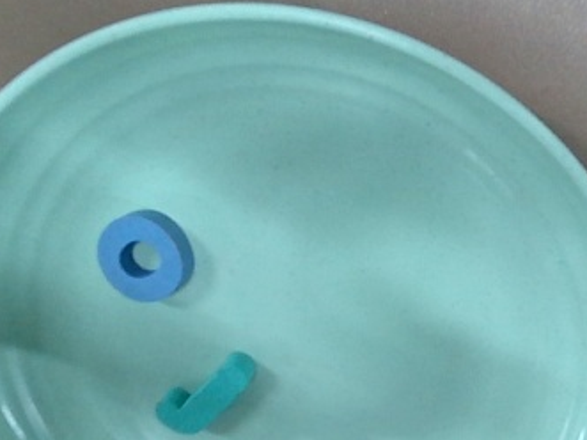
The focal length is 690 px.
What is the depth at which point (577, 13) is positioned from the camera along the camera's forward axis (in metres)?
0.163

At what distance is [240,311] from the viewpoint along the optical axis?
199mm

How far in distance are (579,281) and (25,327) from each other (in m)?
0.157

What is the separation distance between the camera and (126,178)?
0.630 feet

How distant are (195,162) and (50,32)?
0.165ft

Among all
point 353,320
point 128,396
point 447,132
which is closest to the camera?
point 447,132

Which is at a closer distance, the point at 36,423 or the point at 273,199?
the point at 273,199

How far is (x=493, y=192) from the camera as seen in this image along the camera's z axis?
0.172m

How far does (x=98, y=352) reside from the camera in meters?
0.211

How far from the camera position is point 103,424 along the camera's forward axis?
21.8 cm

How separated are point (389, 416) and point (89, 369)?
3.62 inches

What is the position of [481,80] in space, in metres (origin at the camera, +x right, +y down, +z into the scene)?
(0.040, -0.029, 0.145)

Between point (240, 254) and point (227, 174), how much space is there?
23 mm

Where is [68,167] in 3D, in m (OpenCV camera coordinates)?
(-0.059, -0.013, 0.190)

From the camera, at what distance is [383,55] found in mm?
157

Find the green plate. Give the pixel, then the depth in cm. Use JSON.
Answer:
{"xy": [405, 183], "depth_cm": 17.8}

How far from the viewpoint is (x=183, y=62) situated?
0.562 ft

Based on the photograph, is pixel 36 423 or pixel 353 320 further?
pixel 36 423
